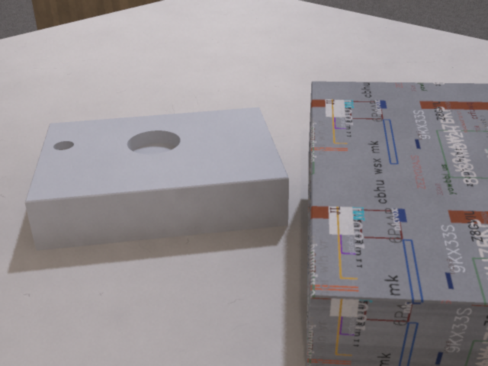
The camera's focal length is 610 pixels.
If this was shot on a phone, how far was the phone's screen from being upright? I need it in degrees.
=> 30°
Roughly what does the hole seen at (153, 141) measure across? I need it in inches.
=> 1 inch
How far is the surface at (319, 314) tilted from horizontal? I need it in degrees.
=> 82°
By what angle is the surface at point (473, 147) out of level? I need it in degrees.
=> 8°
